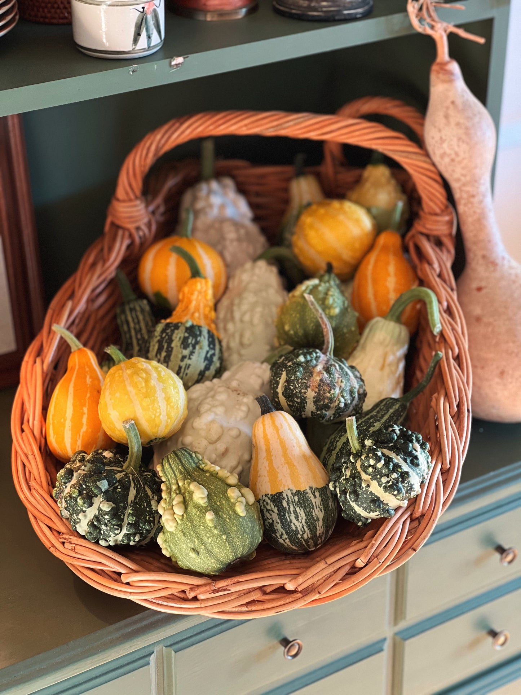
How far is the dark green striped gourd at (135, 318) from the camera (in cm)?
104.8
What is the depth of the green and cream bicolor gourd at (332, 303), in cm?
97.9
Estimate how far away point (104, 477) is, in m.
0.750
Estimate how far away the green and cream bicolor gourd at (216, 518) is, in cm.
72.6
